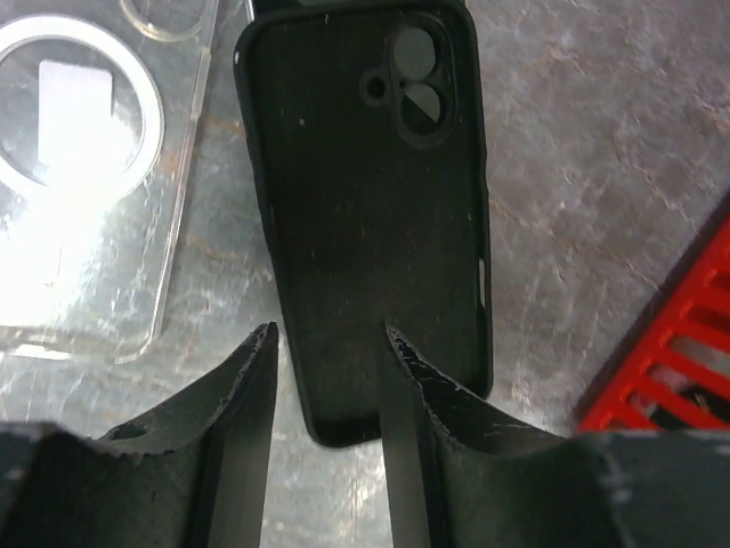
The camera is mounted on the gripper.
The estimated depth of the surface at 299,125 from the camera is 15.6 centimeters.
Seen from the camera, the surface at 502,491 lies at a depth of 4.7 centimeters.
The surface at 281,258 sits 16.6 centimeters from the camera.
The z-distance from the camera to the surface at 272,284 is 17.6 centimeters.
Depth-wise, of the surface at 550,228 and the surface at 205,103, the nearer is the surface at 205,103.
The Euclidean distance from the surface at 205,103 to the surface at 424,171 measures 7.7 centimeters.
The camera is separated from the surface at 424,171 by 17.4 centimeters.
